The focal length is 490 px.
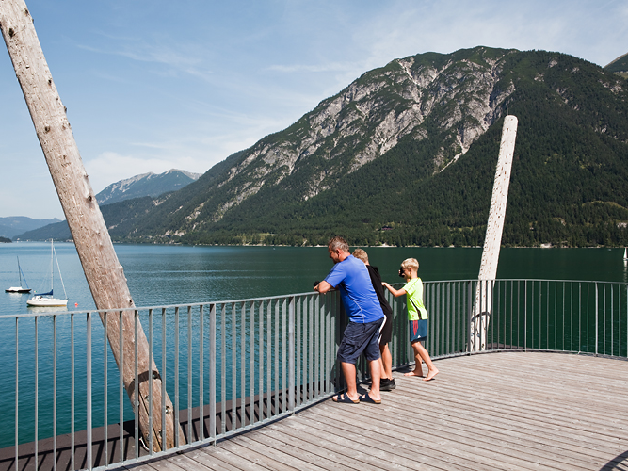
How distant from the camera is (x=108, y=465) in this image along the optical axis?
3602 mm

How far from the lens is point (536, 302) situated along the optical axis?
38961mm

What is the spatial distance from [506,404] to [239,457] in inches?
117

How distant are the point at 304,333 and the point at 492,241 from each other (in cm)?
513

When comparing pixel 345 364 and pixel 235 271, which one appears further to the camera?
pixel 235 271

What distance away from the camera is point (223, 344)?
453 centimetres

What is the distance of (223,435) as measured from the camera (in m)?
4.20

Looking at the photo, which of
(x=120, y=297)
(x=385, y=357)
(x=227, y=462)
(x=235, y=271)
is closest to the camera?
(x=227, y=462)

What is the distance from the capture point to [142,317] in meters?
27.5

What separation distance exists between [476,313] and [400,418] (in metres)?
4.13

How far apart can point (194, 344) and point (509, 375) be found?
19.3 metres

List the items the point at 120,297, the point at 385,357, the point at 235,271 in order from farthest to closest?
the point at 235,271 > the point at 385,357 > the point at 120,297

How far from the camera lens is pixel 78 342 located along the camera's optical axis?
74.2ft

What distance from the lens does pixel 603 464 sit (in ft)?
12.1

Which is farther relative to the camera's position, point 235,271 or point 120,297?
point 235,271

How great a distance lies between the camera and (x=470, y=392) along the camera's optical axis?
568cm

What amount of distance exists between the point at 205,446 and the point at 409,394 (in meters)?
2.46

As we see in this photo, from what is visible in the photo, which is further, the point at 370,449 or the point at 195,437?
the point at 195,437

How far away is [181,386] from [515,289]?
31.5 meters

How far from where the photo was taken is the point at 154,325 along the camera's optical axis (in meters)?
28.7

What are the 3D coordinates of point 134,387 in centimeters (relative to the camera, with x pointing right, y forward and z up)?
(-168, 455, -142)

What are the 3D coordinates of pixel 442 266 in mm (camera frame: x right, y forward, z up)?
(18819, 71343, -4480)

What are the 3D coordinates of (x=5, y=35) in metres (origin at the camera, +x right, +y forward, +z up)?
(-2.59, 4.09, 1.68)
